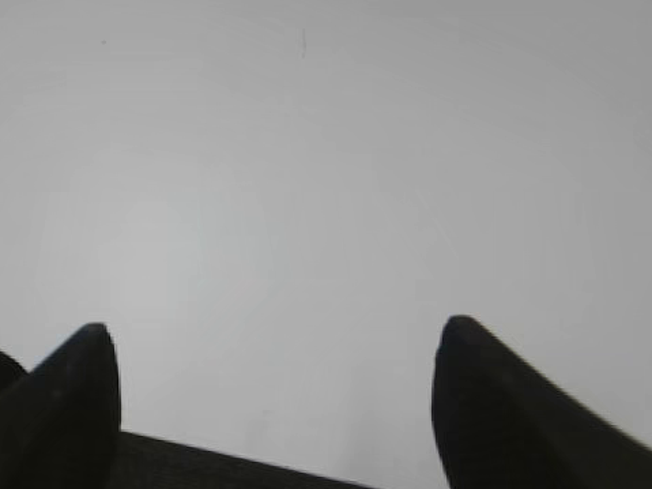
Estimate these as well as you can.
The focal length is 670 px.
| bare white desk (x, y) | (285, 136) |
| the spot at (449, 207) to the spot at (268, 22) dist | 15 cm |
